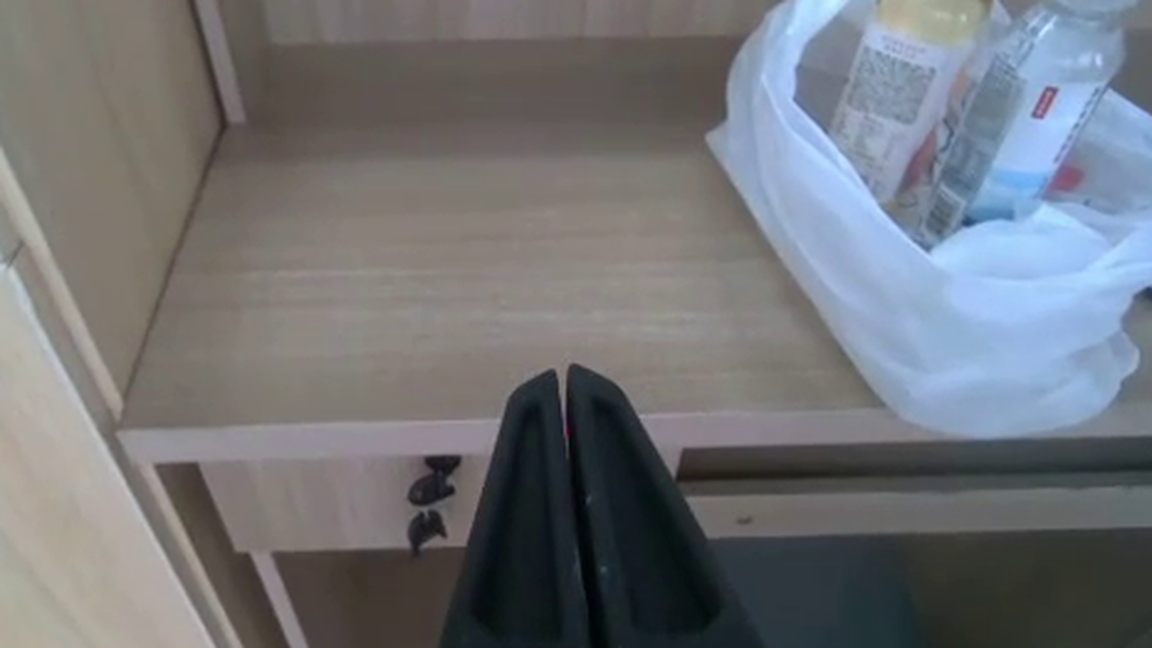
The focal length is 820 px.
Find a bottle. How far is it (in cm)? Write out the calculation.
Location: (1056, 63)
Edge pixels: (985, 80), (1079, 134)
Span in the image = sqrt((1079 - 985)^2 + (134 - 80)^2) = 108 px
Physical span ≈ 5.6 cm
Depth = focal length * physical span / span in the image = 820 * 5.6 / 108 = 42.5 cm
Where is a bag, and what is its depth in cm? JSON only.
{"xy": [980, 327], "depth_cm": 40.1}
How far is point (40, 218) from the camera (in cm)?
37.3
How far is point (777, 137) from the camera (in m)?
0.47
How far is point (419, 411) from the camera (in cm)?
45.7
